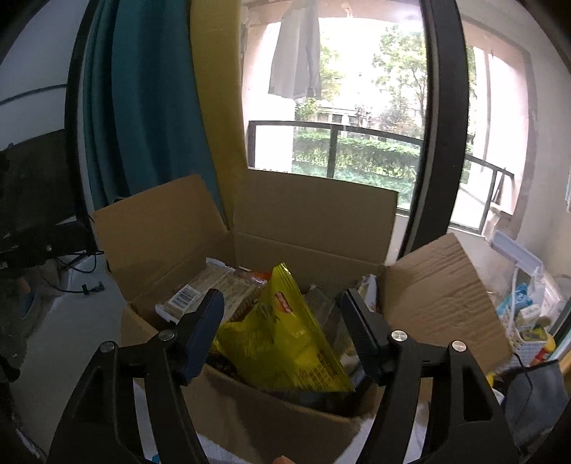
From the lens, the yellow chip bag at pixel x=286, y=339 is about 15.4 centimeters away.
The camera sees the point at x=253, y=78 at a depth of 148.6 centimeters.
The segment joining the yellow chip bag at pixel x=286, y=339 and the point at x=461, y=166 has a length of 37.8 centimeters.
